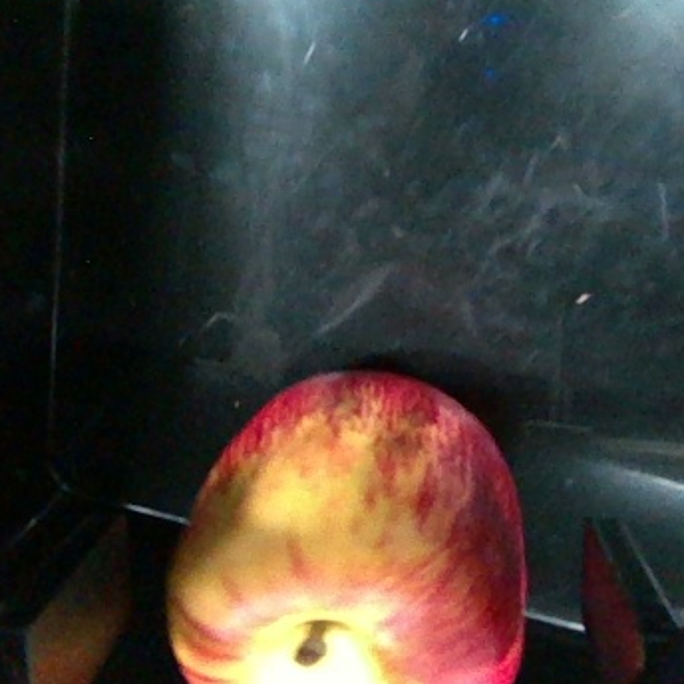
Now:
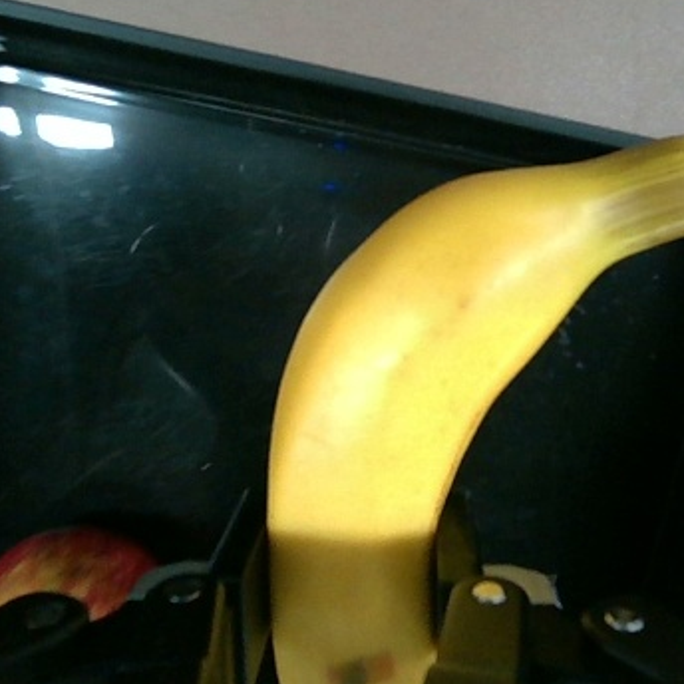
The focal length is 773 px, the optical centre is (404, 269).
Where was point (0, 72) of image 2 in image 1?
out of view
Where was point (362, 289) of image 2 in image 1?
moved
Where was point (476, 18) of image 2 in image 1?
out of view
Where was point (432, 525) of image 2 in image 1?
moved
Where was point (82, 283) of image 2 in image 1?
out of view
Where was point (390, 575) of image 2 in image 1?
moved
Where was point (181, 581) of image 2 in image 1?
on the gripper
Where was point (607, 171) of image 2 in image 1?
out of view
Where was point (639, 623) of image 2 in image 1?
on the gripper
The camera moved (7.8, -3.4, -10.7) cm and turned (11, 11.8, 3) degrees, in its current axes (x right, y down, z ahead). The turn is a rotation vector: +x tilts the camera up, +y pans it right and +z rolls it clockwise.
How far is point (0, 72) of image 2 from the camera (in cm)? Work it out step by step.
Same point in image 1: out of view, so can't triangulate
Depth by eye ≈ 25.5 cm
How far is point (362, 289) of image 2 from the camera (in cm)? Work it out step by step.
Same point in image 1: it moved, so can't triangulate
Depth by eye ≈ 13.0 cm
